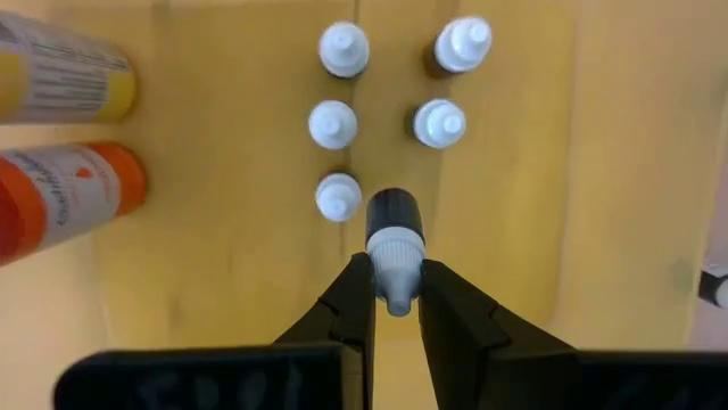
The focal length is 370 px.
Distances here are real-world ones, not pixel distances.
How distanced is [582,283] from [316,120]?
0.539 feet

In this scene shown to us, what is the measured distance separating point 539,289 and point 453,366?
14.2cm

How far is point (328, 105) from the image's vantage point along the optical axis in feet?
0.422

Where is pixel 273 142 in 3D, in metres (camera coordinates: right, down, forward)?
(-0.043, -0.030, 0.169)

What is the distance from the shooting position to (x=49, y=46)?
0.374 feet

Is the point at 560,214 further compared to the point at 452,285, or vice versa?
the point at 560,214

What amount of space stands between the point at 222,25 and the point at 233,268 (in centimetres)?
11.1

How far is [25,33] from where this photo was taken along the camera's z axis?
0.349 ft

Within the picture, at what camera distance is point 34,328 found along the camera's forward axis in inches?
7.30

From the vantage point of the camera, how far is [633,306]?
0.200 meters

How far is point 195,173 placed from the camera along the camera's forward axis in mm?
171

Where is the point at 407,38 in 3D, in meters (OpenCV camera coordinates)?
(0.018, -0.075, 0.161)

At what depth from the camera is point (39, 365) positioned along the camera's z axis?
19.0cm

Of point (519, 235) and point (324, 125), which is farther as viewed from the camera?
point (519, 235)

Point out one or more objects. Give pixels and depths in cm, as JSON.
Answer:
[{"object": "orange bottle", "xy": [68, 199], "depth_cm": 12.1}, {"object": "small dark food coloring bottle", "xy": [396, 211], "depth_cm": 11.6}, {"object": "yellow bottle", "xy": [57, 83], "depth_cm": 11.5}, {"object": "upright bottle", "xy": [339, 196], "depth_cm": 13.1}]

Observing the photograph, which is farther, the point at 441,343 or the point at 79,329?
the point at 79,329

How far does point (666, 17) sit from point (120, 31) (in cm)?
24.1

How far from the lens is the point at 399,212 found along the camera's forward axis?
0.378ft
